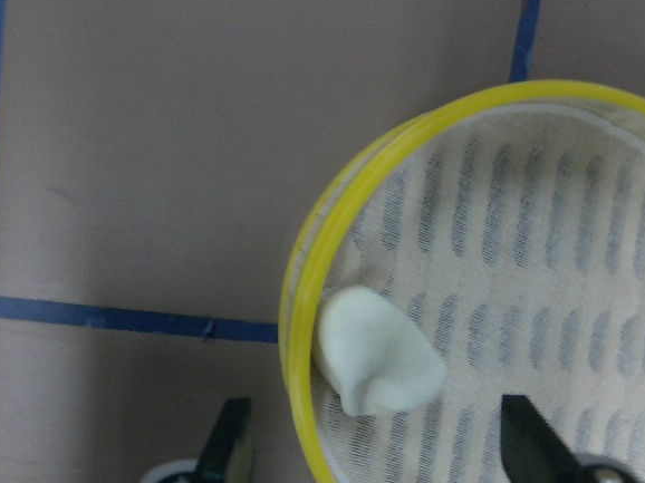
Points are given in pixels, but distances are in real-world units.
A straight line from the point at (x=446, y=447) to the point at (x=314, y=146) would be 0.158 meters long.
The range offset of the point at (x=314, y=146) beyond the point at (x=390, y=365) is 0.043 meters.
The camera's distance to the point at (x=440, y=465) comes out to 0.245 meters.
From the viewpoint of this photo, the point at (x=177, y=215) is 0.248 meters away.
